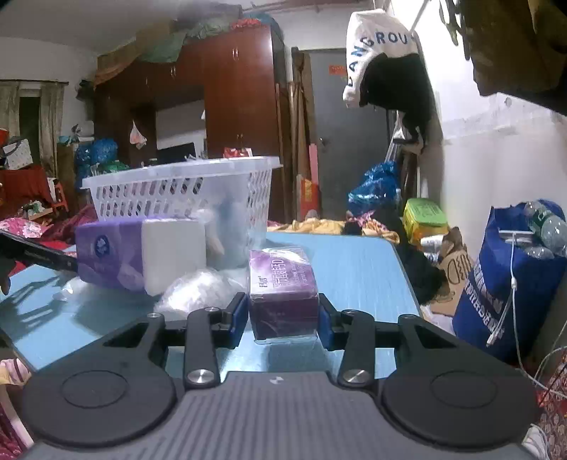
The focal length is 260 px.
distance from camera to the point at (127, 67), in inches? 93.1 inches.
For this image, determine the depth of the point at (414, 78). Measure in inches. 39.7 inches.
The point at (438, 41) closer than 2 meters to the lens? Yep.
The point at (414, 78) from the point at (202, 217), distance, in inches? 50.7 inches.
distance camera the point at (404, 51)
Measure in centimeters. 100.8 centimeters.
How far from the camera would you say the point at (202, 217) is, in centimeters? 27.6 centimeters.
